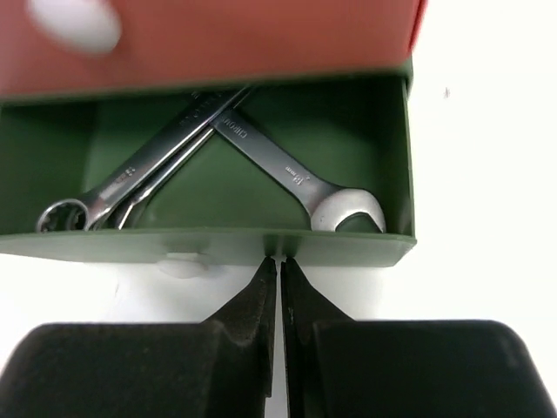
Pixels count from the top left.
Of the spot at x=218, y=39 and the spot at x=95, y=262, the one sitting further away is the spot at x=95, y=262.
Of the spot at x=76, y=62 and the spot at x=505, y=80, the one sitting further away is the spot at x=505, y=80.
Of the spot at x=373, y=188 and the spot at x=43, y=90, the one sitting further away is the spot at x=373, y=188.
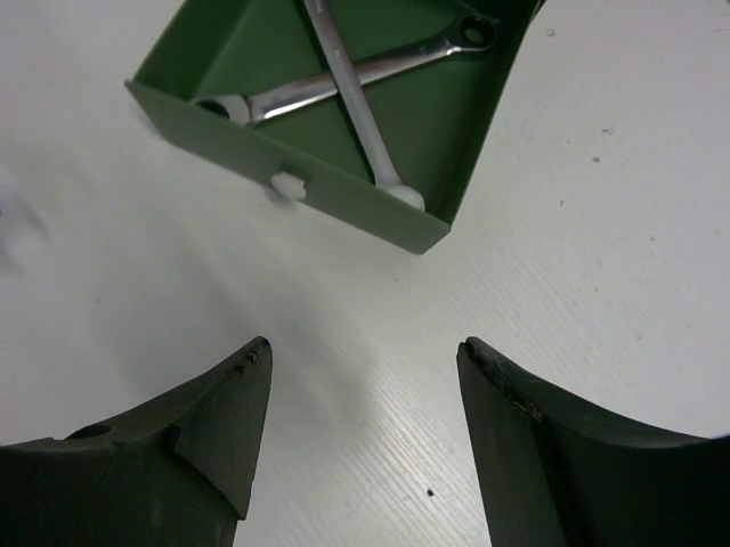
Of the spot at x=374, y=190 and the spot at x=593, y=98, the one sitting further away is the spot at x=593, y=98.
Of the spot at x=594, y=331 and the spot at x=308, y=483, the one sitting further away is the spot at x=594, y=331.
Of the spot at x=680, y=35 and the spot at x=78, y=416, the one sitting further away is the spot at x=680, y=35.
